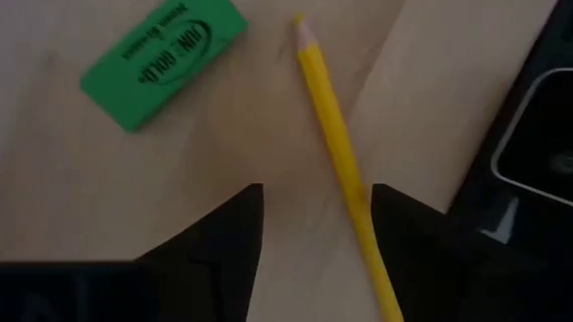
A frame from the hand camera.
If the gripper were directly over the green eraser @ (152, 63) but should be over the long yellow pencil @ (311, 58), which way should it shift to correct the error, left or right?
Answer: right
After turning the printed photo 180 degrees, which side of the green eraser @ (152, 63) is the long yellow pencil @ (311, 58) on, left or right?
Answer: left
